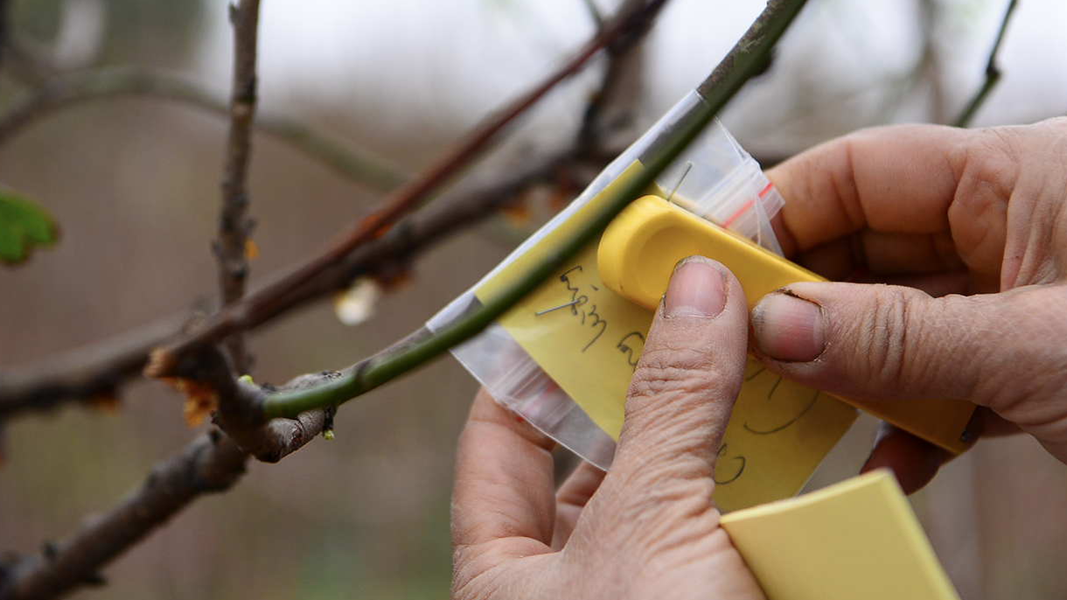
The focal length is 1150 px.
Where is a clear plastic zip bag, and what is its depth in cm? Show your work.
Location: (688, 188)
Edge pixels: (499, 399), (738, 144)
Size in pixels = sqrt((738 - 499)^2 + (399 - 144)^2) = 349 px
True size: about 8.0 cm
Depth = focal length * true size / size in pixels = 1150 * 8.0 / 349 = 26.4 cm
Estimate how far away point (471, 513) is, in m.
0.254
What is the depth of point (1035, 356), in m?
0.240
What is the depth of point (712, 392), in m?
0.227
